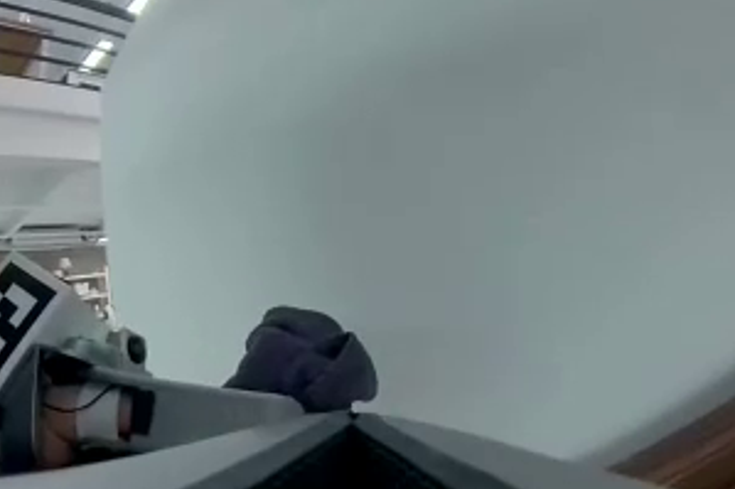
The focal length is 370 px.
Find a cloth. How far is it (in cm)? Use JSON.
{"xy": [303, 357], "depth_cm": 17.6}
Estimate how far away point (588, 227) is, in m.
0.282
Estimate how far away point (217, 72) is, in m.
0.529
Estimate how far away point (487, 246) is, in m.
0.329
